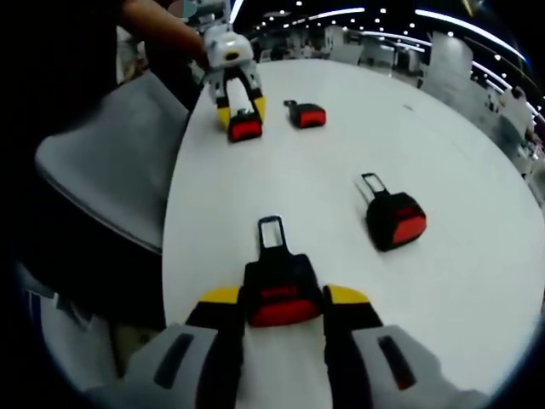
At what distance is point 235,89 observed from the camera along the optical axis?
1.744 ft

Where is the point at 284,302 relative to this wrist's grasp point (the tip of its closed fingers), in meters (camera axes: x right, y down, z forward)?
(0.000, -0.006, -0.029)

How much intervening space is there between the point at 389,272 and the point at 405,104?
22.47 inches

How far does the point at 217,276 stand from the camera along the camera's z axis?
0.450ft

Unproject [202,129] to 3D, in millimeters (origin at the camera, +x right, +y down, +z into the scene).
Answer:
(-160, -167, 326)

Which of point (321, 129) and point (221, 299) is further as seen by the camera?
point (321, 129)

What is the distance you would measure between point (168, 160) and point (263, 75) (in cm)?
70.5

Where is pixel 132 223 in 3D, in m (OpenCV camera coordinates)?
(-0.156, 0.016, 0.145)

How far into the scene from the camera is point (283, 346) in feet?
0.326

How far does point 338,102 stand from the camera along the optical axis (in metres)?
0.362

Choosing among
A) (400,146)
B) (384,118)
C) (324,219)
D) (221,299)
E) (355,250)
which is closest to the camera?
(221,299)

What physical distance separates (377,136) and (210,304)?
317 mm

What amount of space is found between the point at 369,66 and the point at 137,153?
222.03 inches

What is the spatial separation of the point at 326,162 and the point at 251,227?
0.124m

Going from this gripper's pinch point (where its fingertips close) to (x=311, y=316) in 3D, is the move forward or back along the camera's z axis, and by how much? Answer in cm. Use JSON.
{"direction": "back", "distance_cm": 2.6}

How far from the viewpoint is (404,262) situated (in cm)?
12.6

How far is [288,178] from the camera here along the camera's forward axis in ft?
0.664

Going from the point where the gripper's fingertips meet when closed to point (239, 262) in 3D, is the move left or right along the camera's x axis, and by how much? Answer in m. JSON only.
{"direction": "left", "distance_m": 0.037}

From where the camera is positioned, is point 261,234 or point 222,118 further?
point 222,118

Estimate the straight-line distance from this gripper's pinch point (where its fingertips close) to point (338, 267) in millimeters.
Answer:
47

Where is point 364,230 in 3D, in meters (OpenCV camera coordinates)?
(0.078, 0.020, 0.152)

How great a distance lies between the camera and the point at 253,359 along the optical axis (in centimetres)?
9.3

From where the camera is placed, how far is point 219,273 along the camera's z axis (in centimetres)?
13.8

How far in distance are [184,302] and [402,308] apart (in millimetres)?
180

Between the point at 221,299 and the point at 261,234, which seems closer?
the point at 221,299

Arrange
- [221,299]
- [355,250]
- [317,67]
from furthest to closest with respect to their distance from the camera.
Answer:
[317,67] > [355,250] > [221,299]

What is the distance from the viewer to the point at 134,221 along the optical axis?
0.489ft
